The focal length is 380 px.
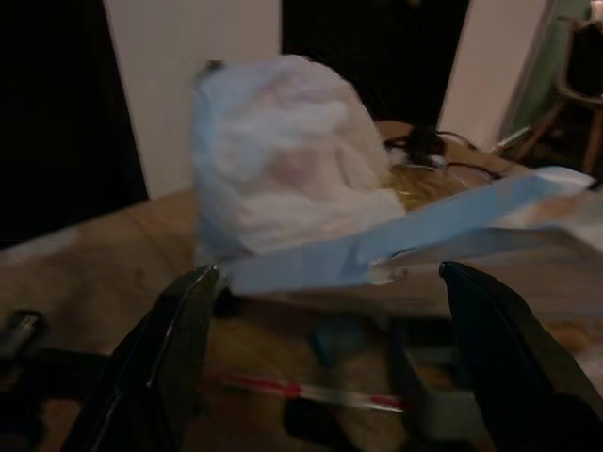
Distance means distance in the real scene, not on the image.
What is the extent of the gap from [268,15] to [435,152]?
519 millimetres

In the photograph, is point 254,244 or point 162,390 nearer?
point 162,390

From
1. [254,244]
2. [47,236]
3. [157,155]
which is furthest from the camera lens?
[157,155]

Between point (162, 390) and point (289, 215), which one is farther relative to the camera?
point (289, 215)

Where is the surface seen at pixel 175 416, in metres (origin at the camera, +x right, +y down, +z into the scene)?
(-0.024, 0.038, 0.073)

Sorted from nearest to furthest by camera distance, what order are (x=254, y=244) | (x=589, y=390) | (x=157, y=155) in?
(x=589, y=390), (x=254, y=244), (x=157, y=155)

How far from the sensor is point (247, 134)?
200mm

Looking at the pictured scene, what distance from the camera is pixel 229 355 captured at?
246mm

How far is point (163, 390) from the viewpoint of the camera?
7.0 centimetres

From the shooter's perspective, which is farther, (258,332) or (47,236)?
(47,236)

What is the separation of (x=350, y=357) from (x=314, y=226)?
89 mm

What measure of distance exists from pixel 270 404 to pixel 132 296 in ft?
0.456

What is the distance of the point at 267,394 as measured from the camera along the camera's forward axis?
0.739 ft

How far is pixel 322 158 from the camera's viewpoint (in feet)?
0.742

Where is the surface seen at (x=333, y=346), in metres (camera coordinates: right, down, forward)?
(0.020, 0.081, 0.247)

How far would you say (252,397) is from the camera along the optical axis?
22.3 cm

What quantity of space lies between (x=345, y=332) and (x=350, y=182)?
10.0 cm

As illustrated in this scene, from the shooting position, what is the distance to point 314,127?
217 millimetres

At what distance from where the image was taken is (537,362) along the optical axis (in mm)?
69

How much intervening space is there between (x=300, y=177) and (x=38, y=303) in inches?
8.56

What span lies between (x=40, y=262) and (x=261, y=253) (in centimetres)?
22.8

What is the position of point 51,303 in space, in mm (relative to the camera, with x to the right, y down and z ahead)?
(-184, 60, 279)

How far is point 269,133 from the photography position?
0.205 m
